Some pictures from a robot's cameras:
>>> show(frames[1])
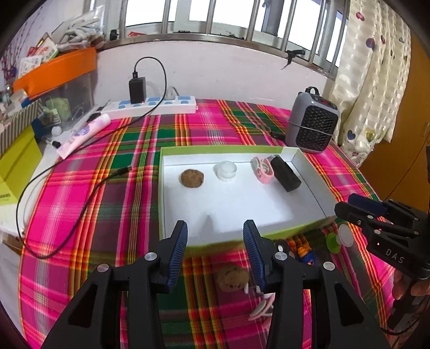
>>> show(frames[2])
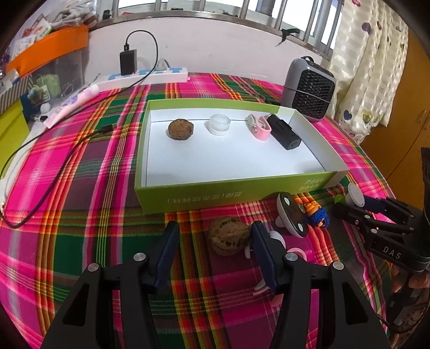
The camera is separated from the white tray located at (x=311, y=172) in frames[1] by 9.7 inches.
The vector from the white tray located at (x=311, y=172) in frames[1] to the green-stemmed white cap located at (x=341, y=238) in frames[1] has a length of 4.9 inches.
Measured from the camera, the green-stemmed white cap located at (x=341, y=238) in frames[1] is 6.3 inches away.
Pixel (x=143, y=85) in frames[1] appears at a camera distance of 12.8 inches.
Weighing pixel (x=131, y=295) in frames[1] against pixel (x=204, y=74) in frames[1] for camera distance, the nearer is pixel (x=131, y=295) in frames[1].
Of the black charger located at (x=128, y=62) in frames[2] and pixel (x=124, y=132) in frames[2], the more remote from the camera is the black charger located at (x=128, y=62) in frames[2].
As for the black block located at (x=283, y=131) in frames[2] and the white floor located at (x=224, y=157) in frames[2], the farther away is the black block.
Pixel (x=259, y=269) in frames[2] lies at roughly 4.5 inches from the camera.
